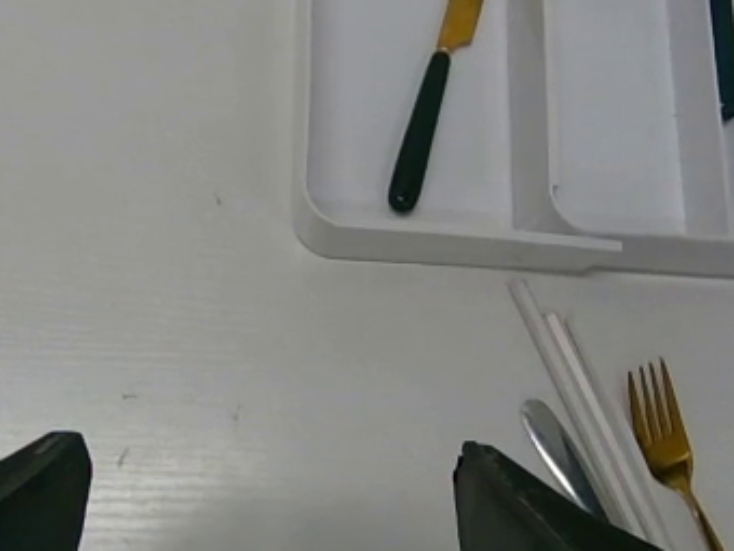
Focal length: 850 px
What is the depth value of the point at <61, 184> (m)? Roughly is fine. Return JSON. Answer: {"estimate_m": 0.37}
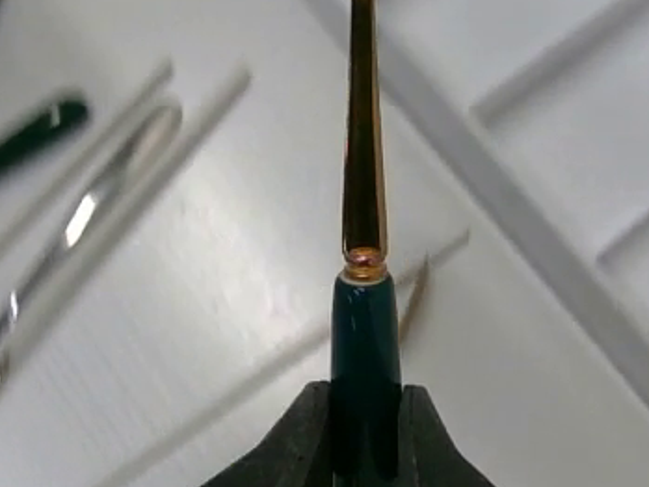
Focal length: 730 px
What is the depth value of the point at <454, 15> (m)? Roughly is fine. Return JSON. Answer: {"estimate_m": 0.35}
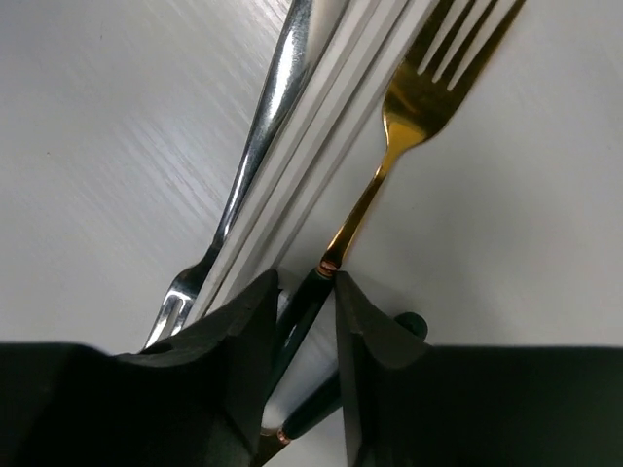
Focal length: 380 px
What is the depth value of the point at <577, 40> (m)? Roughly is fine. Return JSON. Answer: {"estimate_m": 0.12}
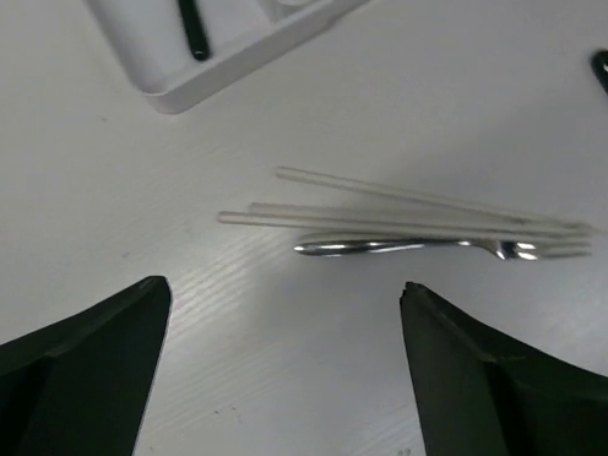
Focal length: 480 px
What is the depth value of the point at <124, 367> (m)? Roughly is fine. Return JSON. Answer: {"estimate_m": 0.11}
